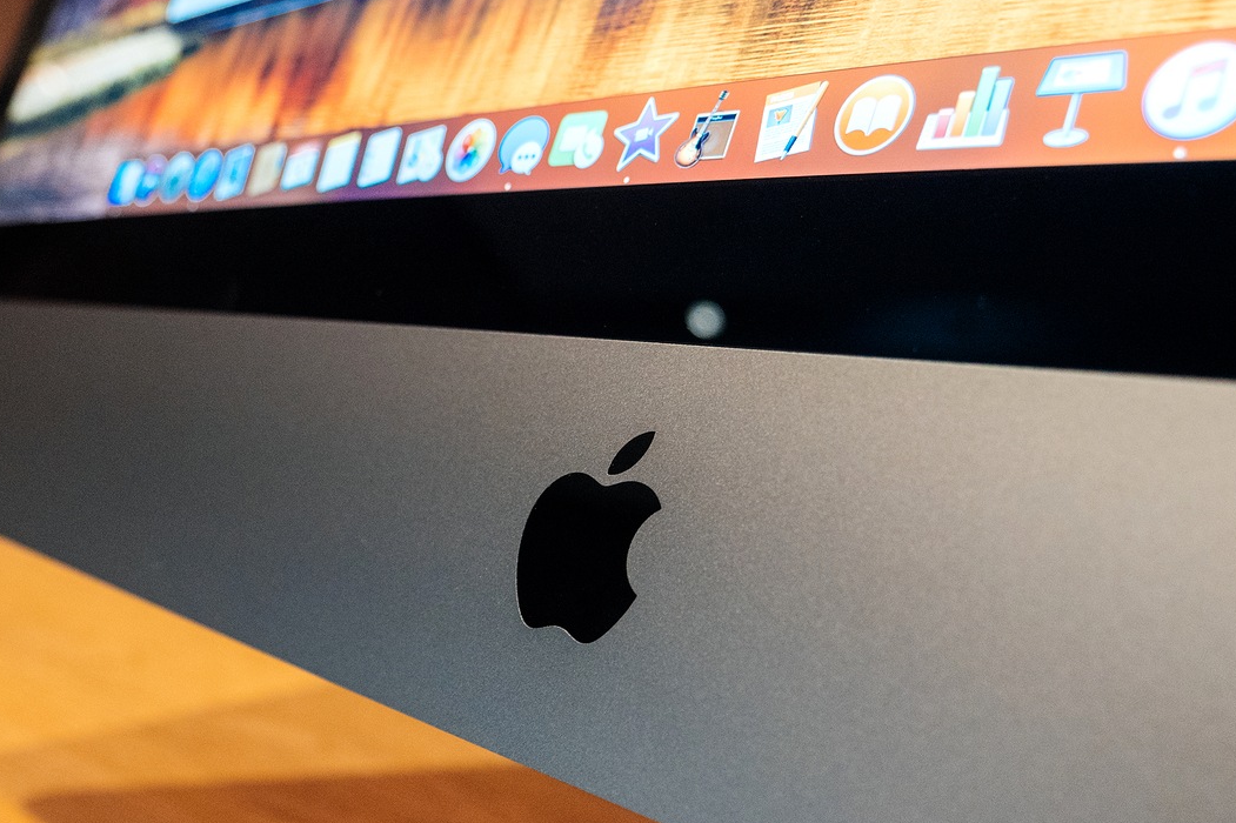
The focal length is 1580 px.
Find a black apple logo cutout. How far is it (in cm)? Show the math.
Position in the image: (583, 549)
Edges: (552, 627), (641, 433)
Span in pixels = √((641 - 552)² + (627 - 433)²) = 213 px
Real span ≈ 3.2 cm
Distance from the camera = focal length × real span / span in pixels = 1580 × 3.2 / 213 = 23.7 cm
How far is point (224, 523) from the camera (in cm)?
29.1
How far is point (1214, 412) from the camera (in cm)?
19.2
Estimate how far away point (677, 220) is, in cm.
25.2
